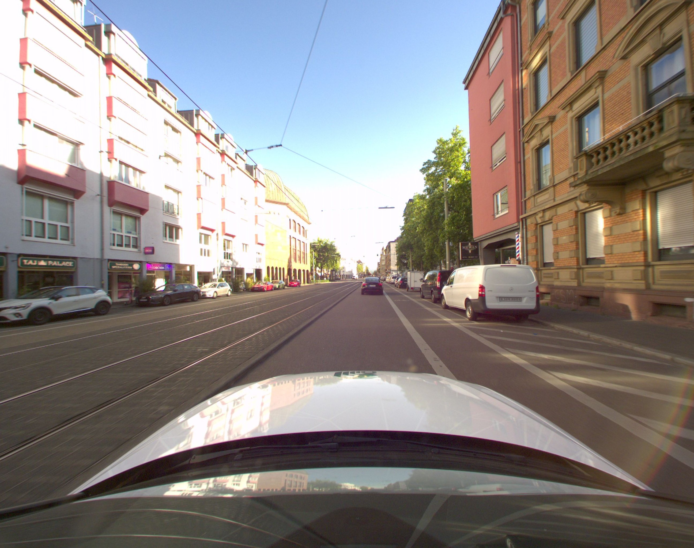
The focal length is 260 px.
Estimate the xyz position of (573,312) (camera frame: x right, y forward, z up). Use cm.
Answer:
(812, 952, -147)

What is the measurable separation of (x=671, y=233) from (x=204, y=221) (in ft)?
98.4

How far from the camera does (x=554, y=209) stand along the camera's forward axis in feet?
36.6

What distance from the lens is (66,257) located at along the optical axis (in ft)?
47.6

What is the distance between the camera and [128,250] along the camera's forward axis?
60.0ft

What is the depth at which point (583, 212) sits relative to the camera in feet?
32.4

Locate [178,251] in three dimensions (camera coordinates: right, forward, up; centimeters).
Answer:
(-1514, 2274, 179)

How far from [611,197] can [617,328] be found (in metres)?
4.14

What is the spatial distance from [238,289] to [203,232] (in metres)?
8.46

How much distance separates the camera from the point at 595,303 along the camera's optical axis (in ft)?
31.7

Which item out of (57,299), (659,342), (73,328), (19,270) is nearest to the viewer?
(659,342)

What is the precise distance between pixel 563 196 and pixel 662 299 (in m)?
5.25

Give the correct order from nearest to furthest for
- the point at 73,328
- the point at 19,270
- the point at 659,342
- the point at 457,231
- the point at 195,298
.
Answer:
1. the point at 659,342
2. the point at 73,328
3. the point at 19,270
4. the point at 195,298
5. the point at 457,231

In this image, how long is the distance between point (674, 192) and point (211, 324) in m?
13.8

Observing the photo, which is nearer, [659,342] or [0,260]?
[659,342]

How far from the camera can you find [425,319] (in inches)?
363

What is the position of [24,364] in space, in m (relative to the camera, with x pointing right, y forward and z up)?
(-5.94, 4.71, -1.65)

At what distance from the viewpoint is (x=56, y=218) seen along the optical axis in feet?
46.6

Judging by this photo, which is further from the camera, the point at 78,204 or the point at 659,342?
the point at 78,204

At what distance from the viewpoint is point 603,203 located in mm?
8471

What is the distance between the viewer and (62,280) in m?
19.7

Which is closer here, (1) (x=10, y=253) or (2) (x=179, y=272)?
(1) (x=10, y=253)

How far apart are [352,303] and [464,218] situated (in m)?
16.6
